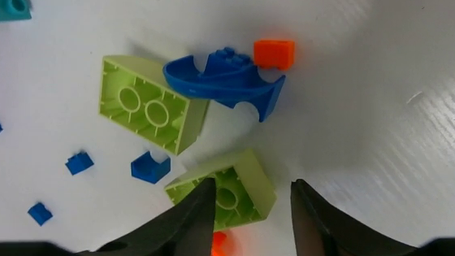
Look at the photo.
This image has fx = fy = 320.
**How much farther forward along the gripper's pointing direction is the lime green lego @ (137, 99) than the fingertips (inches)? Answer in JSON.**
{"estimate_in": 1.3}

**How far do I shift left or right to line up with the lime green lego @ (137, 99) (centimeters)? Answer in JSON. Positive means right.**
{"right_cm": -5.5}

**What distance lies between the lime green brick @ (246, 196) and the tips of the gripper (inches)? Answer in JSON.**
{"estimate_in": 0.2}

